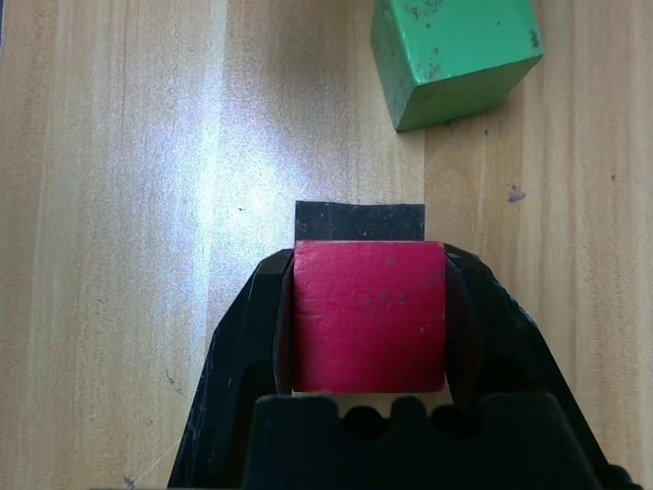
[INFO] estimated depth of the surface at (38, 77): 15.8 centimetres
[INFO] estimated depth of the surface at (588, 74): 15.6 centimetres
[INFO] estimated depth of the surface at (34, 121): 15.7 centimetres
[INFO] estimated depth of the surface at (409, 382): 10.6 centimetres
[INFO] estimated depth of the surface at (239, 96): 15.7 centimetres
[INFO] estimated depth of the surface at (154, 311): 15.0 centimetres
